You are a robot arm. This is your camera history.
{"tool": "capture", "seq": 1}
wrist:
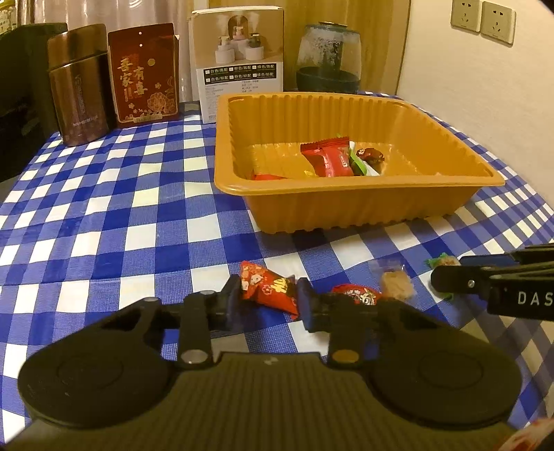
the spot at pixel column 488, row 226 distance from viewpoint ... 22.2 centimetres
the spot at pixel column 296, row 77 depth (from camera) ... 46.2 centimetres
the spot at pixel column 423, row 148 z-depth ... 28.8 centimetres
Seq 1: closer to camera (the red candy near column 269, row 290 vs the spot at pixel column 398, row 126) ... The red candy near column 269, row 290
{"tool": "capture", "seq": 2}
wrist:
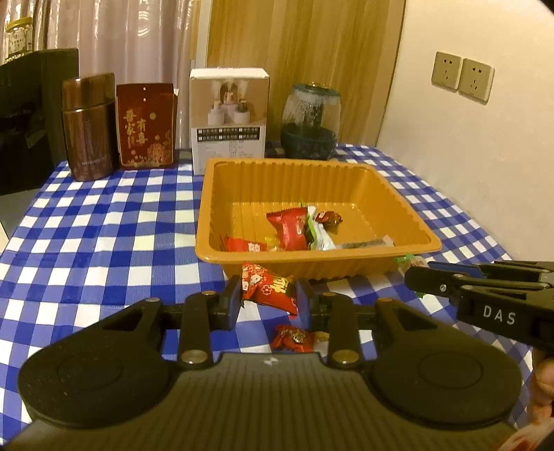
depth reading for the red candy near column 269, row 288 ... 14.7 centimetres
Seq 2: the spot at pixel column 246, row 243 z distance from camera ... 28.2 centimetres
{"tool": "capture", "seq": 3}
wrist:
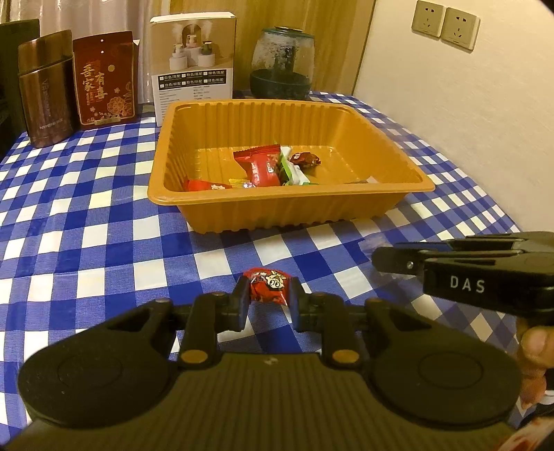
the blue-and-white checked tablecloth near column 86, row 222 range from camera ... 22.0 centimetres
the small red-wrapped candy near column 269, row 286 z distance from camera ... 15.0 centimetres
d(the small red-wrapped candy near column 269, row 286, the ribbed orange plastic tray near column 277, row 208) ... 8.5 centimetres
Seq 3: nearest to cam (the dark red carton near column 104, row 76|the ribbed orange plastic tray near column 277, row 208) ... The ribbed orange plastic tray
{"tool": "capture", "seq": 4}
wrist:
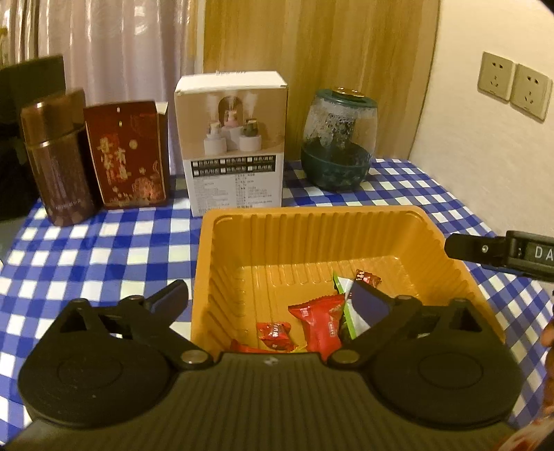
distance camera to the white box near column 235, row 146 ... 31.4 centimetres
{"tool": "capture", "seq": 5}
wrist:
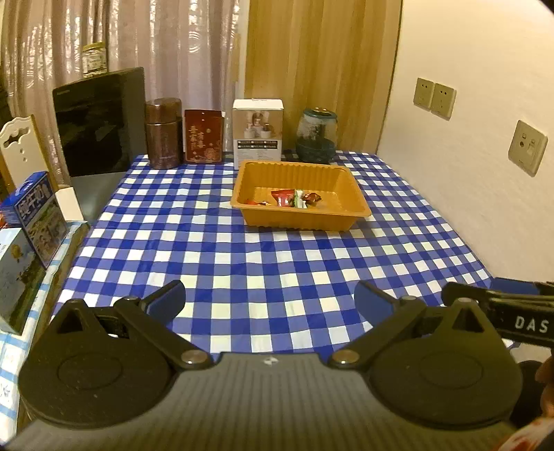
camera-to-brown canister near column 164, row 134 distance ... 65.0 centimetres
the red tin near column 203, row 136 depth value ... 69.4 centimetres
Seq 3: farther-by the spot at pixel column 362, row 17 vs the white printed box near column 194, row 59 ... 16.3 centimetres
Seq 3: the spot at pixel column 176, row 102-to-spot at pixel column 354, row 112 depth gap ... 4.9 centimetres
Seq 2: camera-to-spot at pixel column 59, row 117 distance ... 46.5 centimetres
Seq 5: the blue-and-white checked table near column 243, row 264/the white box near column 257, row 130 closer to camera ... The blue-and-white checked table
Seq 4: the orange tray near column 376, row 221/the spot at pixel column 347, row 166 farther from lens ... The spot at pixel column 347, row 166
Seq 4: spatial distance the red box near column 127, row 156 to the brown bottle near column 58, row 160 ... 11.1 centimetres
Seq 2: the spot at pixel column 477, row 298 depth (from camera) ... 9.6 centimetres
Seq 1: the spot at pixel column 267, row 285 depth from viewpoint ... 15.0 centimetres
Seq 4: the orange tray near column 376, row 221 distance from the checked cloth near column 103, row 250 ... 35.5 centimetres
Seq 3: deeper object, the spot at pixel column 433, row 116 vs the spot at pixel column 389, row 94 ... The spot at pixel column 389, row 94
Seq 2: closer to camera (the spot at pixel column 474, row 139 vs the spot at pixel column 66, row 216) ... The spot at pixel column 66, row 216
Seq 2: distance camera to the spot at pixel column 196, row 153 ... 44.3 centimetres
